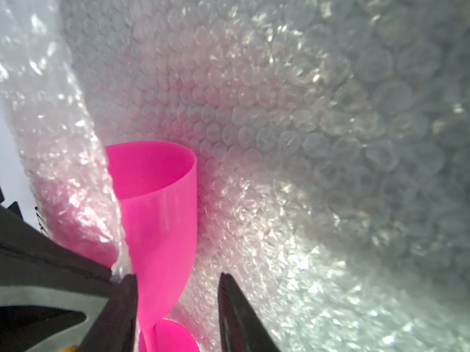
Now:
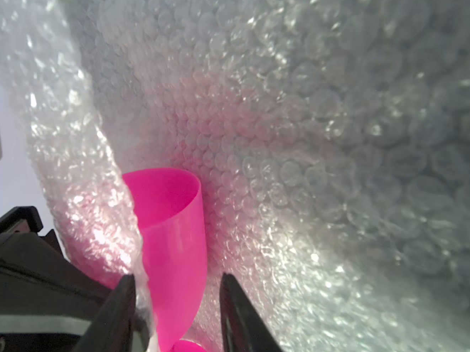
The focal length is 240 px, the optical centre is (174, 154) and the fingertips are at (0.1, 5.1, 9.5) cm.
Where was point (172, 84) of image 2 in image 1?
[182, 44]
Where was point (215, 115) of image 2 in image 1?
[230, 82]
